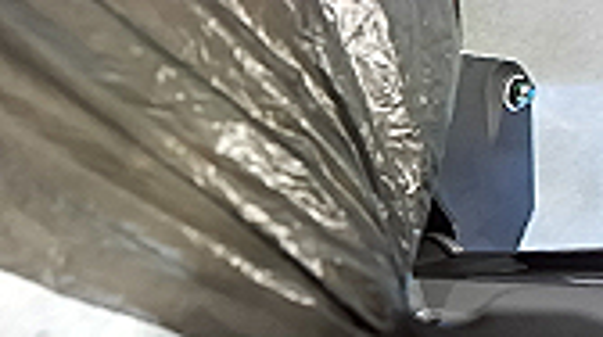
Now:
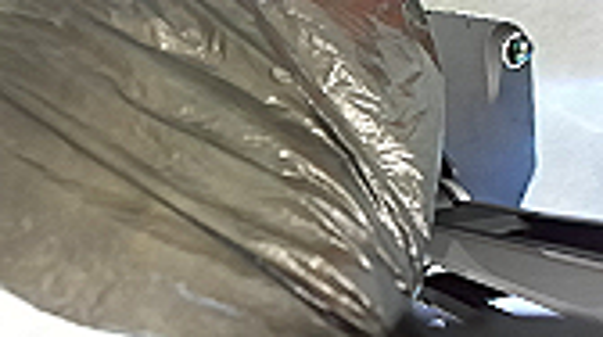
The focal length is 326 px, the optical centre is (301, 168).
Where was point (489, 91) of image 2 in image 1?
[490, 133]
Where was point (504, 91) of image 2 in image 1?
[504, 133]
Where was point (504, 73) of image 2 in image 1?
[504, 113]
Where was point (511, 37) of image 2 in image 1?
[514, 77]
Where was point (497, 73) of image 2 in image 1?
[497, 113]
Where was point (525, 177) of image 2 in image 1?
[522, 221]
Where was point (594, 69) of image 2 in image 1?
[581, 91]
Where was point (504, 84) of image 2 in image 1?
[504, 125]
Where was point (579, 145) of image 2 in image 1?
[565, 165]
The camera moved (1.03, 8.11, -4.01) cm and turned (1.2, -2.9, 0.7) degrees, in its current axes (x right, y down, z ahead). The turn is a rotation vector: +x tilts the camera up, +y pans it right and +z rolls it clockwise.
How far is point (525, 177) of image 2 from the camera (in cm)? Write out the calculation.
In image 1: (522, 221)
Lens distortion: small
Corrected for the turn = (522, 221) rotated by (-1.2, 2.9, -0.7) degrees = (549, 227)
Shift in y = 227 − 177 = 50 px
Pixels from centre = 227 − 168 = 59 px
Depth = (focal length × move down − pixels from centre × move ahead) ÷ shift = (326 × 8.11 − 59 × (-4.01)) ÷ 50 = (2643.86 − (-236.59)) ÷ 50 = 2880.45 ÷ 50 = 57.6 cm
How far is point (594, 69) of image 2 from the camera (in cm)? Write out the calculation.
In image 1: (581, 91)
Lens distortion: small
Corrected for the turn = (581, 91) rotated by (-1.2, 2.9, -0.7) degrees = (608, 91)
Shift in y = 91 − 69 = 22 px
Pixels from centre = 91 − 168 = -77 px
Depth = (focal length × move down − pixels from centre × move ahead) ÷ shift = (326 × 8.11 − (-77) × (-4.01)) ÷ 22 = (2643.86 − 308.77) ÷ 22 = 2335.09 ÷ 22 = 106.1 cm
